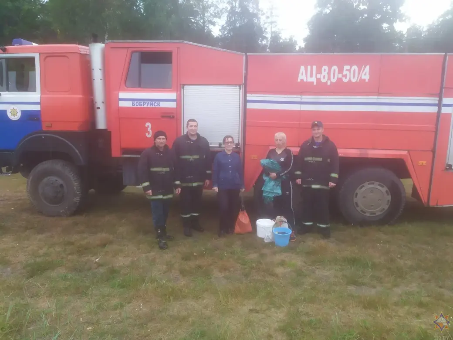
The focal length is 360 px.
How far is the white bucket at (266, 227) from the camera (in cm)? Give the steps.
Opposite edges: (264, 218), (264, 238)
Actual size ~ 28.2 cm
Apparent size = 238 - 218 = 20 px
Distance = focal length * actual size / apparent size = 360 * 28.2 / 20 = 507.6 cm
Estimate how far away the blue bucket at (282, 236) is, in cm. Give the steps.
Opposite edges: (282, 226), (282, 246)
Actual size ~ 27.4 cm
Apparent size = 246 - 226 = 20 px
Distance = focal length * actual size / apparent size = 360 * 27.4 / 20 = 493.2 cm
